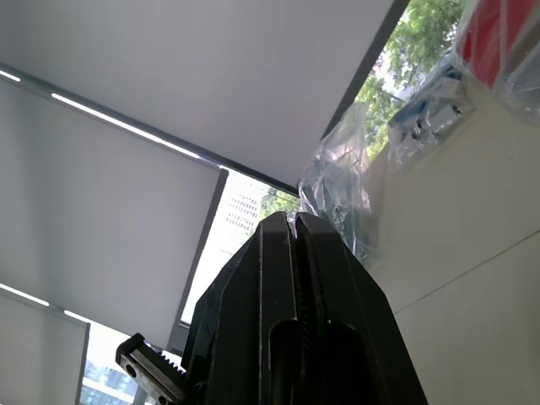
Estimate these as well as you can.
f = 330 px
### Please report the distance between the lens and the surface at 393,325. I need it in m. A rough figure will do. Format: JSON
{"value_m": 0.06}

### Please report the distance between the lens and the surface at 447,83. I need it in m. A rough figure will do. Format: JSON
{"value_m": 0.42}

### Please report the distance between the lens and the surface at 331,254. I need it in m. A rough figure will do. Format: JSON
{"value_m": 0.07}

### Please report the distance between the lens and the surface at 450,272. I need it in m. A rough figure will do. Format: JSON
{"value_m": 0.32}

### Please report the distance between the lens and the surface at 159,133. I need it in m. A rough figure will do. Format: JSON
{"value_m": 0.95}

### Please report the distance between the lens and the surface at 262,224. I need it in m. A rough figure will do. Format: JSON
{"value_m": 0.08}

